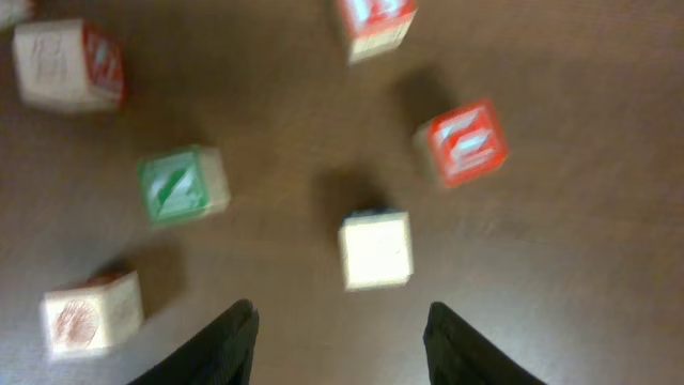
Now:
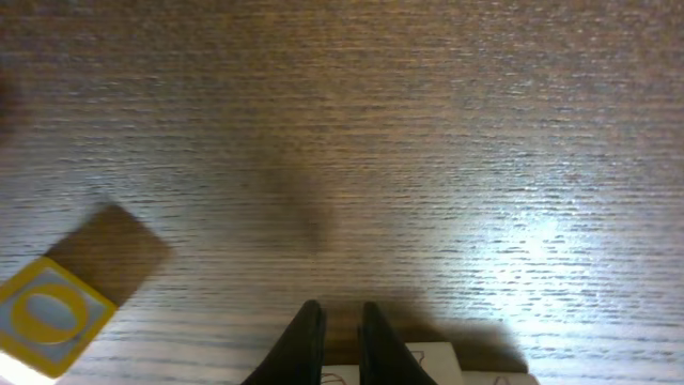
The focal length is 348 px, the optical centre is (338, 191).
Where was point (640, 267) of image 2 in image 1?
out of view
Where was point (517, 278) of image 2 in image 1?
out of view
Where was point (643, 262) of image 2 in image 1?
out of view
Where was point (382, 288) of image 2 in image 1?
out of view
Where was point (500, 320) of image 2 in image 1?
out of view
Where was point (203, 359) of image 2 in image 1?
out of view
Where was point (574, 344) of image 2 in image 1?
out of view
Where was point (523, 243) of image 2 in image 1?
out of view
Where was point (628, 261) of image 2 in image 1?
out of view
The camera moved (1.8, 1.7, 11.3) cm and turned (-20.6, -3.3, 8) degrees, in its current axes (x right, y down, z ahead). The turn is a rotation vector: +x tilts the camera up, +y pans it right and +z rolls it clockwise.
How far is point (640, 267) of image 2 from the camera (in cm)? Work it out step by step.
Match in image 1: out of view, so can't triangulate
Depth ~ 11.3 cm
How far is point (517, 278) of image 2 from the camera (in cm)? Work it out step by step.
Match in image 1: out of view, so can't triangulate
Depth ~ 11.5 cm
